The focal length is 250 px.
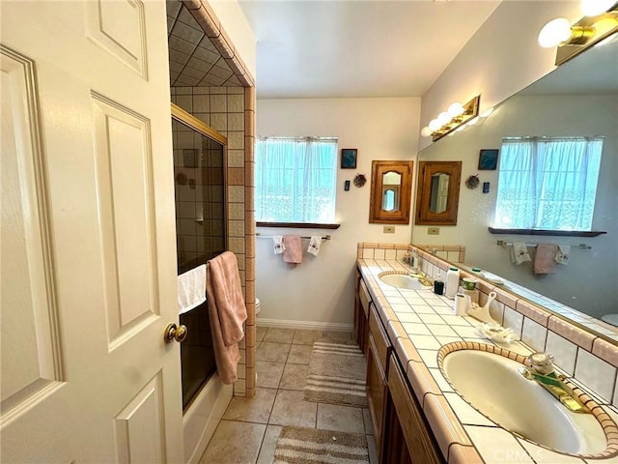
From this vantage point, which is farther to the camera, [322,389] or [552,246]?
[322,389]

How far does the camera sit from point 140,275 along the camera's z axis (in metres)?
0.66

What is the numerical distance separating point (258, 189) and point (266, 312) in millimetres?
1318

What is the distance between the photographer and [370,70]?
6.18ft

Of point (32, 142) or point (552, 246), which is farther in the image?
point (552, 246)

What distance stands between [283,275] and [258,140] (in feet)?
4.61

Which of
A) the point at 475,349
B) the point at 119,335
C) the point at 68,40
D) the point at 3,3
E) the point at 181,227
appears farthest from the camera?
the point at 181,227

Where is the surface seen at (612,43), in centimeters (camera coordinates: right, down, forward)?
(93, -58, 77)

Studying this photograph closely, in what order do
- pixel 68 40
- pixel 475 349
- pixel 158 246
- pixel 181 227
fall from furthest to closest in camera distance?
pixel 181 227 → pixel 475 349 → pixel 158 246 → pixel 68 40

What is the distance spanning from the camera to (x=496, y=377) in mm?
881

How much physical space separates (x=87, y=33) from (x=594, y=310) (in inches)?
60.8

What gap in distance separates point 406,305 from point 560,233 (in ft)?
2.25

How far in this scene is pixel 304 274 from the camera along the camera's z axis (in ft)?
8.62

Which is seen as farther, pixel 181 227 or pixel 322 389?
pixel 322 389

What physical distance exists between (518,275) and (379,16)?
148cm

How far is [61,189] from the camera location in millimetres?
440

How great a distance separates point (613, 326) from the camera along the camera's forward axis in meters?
0.76

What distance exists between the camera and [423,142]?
225cm

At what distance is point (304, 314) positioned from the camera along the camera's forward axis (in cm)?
269

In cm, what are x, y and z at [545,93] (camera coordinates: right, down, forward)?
(95, -56, 101)

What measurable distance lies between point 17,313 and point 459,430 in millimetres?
896

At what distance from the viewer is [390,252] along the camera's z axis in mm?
2498

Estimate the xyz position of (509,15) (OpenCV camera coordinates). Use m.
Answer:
(0.96, -1.03, 1.20)
